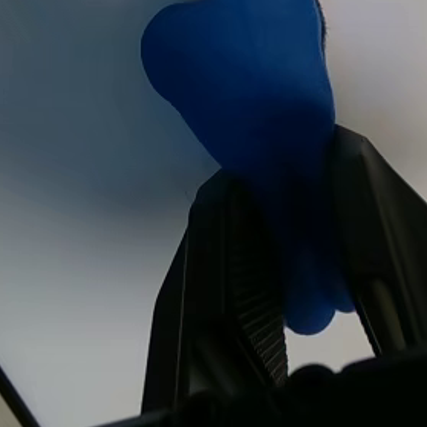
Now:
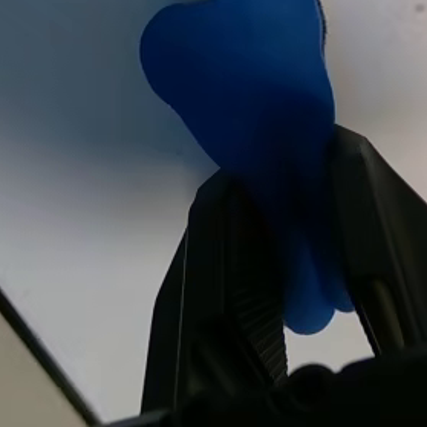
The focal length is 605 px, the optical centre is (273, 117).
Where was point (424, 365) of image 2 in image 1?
on the gripper
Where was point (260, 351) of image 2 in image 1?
on the gripper
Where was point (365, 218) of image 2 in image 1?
on the gripper
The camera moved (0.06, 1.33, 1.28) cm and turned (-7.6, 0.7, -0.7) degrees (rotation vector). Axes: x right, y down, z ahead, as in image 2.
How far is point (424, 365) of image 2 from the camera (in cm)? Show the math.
Same point in image 1: it moves with the camera, so can't triangulate
Depth by eye ≈ 6.5 cm
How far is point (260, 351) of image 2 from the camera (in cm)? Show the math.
Same point in image 1: it moves with the camera, so can't triangulate
Depth by eye ≈ 9.8 cm
